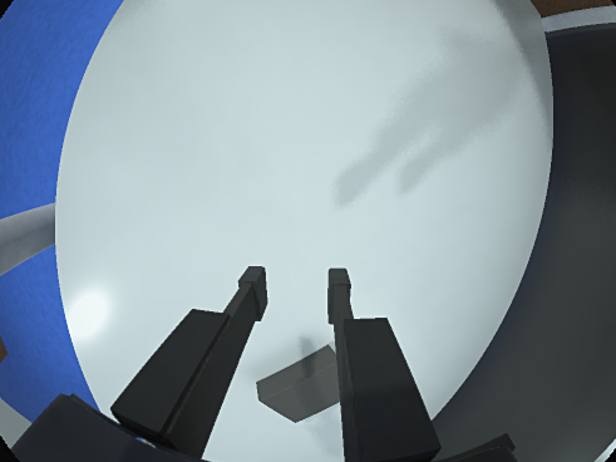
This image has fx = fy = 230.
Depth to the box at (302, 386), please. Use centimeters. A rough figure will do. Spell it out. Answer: Twenty centimetres.
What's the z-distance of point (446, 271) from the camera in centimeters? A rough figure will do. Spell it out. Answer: Twenty-four centimetres.
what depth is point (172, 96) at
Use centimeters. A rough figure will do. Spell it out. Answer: Thirteen centimetres.
